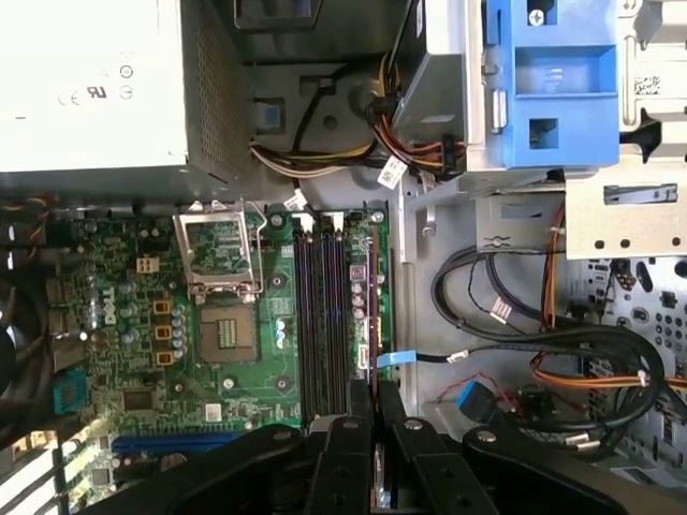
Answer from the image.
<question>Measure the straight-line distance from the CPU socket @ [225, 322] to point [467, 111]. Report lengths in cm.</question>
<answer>It's about 21.9 cm.</answer>
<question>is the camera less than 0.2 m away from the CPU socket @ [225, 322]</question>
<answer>no</answer>
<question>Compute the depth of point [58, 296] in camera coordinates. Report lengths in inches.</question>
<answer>About 11.7 in.</answer>
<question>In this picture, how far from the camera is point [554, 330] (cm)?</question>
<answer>28.3 cm from the camera.</answer>
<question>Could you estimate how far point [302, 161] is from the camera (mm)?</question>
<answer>Somewhere near 296 mm.</answer>
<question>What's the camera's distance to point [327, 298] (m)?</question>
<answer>Approximately 0.298 m.</answer>
